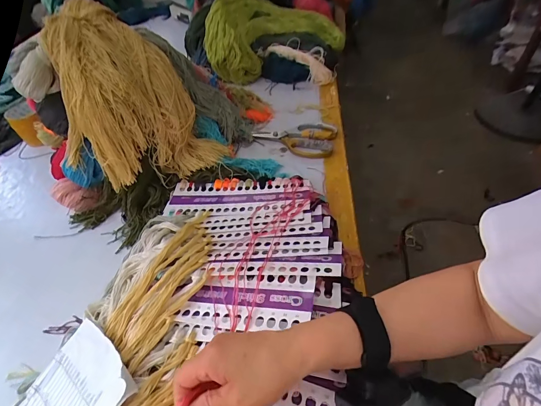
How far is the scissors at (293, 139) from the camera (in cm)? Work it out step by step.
Edge pixels: (252, 136), (337, 132)
Physical size parallel to the image plane ~ 18.7 cm
Size in pixels = sqrt((337 - 252)**2 + (136 - 132)**2) = 85 px
Focal length ~ 310 px
Depth = focal length * physical size / size in pixels = 310 * 18.7 / 85 = 68.2 cm
